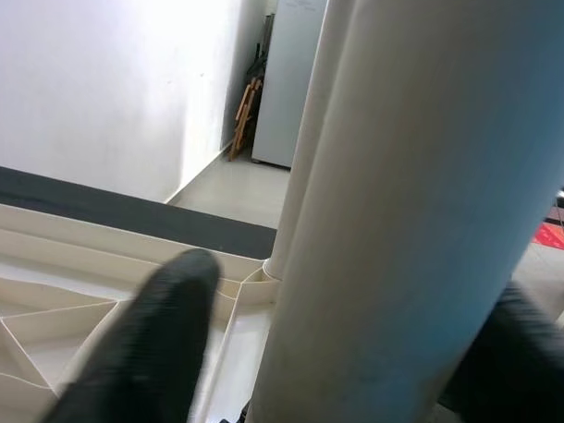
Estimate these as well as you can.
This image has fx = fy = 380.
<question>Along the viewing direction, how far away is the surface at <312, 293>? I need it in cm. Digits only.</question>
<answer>6.4</answer>
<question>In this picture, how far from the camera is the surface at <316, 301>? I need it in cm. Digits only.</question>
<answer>6.3</answer>
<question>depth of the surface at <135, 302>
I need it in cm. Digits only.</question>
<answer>7.2</answer>
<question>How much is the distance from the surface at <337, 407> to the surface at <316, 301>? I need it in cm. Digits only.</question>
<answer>1.9</answer>
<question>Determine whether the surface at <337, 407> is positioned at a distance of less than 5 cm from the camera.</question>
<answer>No</answer>
